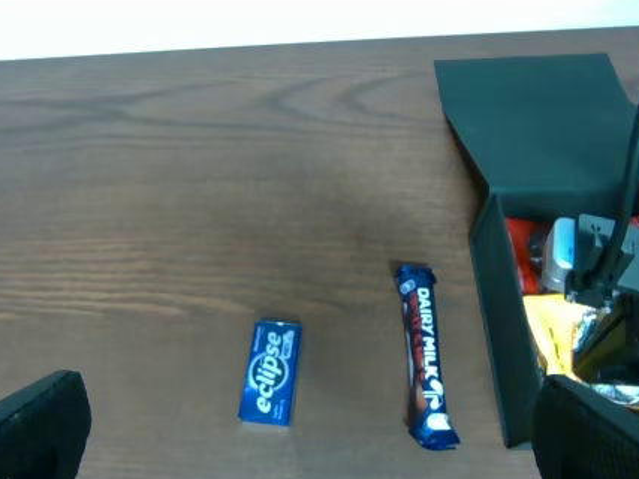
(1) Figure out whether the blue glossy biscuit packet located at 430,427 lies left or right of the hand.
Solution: right
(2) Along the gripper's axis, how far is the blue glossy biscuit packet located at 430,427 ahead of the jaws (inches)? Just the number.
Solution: 7.1
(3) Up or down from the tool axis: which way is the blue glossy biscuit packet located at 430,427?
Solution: down
